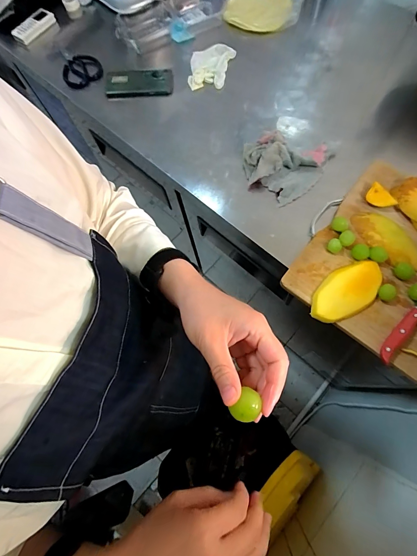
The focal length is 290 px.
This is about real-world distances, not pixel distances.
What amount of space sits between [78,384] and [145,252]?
0.148 metres

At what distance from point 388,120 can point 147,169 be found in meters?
0.640

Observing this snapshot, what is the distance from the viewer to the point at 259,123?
684 mm

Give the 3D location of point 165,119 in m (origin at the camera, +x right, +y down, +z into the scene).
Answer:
(-0.106, -0.395, 0.744)

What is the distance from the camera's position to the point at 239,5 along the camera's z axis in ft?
2.601

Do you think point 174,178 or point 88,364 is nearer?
point 88,364

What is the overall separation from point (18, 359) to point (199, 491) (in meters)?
0.203

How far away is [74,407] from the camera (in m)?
0.225

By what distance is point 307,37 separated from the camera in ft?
2.559

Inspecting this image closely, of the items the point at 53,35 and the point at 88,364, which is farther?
the point at 53,35

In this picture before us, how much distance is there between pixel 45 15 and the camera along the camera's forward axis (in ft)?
2.753

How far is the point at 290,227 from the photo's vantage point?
0.588m

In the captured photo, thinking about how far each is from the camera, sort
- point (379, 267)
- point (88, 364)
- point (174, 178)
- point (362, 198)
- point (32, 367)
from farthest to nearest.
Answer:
point (174, 178), point (362, 198), point (379, 267), point (88, 364), point (32, 367)

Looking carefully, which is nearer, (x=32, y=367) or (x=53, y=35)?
(x=32, y=367)

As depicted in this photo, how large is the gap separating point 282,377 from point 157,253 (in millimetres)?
178

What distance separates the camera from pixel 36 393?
8.18 inches

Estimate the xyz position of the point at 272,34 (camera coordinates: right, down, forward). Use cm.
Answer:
(16.8, -63.4, 77.7)

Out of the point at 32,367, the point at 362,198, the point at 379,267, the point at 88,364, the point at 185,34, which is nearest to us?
the point at 32,367

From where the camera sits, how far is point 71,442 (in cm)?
22.2

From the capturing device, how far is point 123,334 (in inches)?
10.84

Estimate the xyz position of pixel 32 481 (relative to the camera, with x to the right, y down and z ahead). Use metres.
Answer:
(-0.124, 0.144, 0.202)

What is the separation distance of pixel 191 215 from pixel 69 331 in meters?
0.580

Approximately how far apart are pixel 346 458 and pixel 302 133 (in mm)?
774
